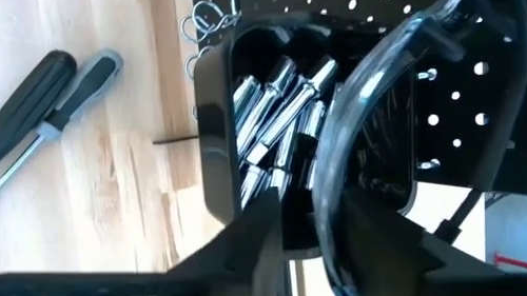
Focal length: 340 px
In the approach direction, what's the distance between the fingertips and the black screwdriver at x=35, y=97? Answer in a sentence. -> The axial distance from the jaws to the black screwdriver at x=35, y=97 is 19.0 centimetres.
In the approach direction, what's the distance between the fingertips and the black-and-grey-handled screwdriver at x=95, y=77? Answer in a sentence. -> The axial distance from the jaws to the black-and-grey-handled screwdriver at x=95, y=77 is 22.3 centimetres.
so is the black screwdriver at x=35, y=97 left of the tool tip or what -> Yep.
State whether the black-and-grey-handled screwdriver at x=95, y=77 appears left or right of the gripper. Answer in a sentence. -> The side of the gripper that the black-and-grey-handled screwdriver at x=95, y=77 is on is the left.
